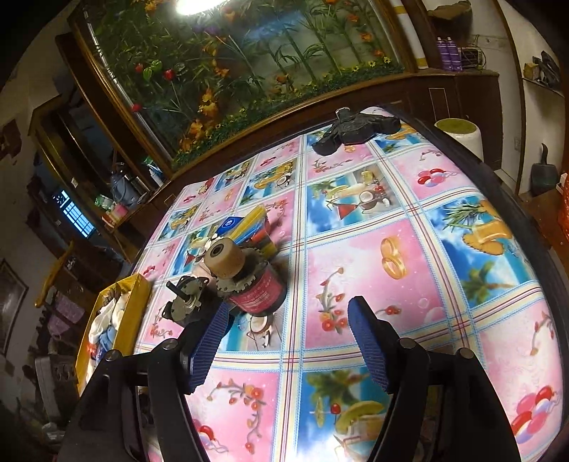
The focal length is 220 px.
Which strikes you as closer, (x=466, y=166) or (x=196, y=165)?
(x=466, y=166)

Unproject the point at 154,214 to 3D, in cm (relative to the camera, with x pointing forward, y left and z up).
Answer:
(156.8, 109.8, 26.6)

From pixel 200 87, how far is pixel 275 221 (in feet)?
4.354

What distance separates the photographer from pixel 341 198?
321 mm

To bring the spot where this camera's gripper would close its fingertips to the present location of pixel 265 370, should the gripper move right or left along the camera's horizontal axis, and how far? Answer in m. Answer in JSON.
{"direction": "left", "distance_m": 0.025}

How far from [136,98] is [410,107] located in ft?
6.202

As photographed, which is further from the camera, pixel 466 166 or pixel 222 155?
pixel 222 155

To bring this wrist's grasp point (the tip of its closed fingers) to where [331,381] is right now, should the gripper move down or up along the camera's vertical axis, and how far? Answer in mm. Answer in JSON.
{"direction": "down", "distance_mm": 80}

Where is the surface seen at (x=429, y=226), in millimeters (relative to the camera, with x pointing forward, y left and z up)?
(211, -156, 23)

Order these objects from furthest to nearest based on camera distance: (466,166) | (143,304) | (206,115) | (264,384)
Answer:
1. (206,115)
2. (143,304)
3. (466,166)
4. (264,384)

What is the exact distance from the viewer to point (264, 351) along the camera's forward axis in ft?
0.714

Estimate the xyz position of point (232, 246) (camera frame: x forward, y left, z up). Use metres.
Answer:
(0.193, 0.051, 0.000)

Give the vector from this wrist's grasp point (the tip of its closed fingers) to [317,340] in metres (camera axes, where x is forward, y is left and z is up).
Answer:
(0.070, -0.026, -0.054)

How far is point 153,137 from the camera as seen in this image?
1.312 meters

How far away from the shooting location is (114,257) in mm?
2899

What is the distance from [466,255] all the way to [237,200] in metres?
0.467

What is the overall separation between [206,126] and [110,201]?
1.367 meters

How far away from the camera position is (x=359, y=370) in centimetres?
16.1

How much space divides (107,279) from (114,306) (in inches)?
138.96

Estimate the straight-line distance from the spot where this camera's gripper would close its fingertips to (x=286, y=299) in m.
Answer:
0.122

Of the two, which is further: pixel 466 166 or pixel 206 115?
pixel 206 115

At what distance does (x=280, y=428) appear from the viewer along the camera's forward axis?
0.500 feet

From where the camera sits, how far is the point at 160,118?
122.1 centimetres

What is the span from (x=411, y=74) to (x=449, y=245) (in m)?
1.307

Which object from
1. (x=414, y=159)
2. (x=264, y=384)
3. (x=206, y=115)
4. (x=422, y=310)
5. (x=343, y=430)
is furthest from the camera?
(x=206, y=115)

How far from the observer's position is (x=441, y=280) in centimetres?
16.8

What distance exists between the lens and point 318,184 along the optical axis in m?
0.381
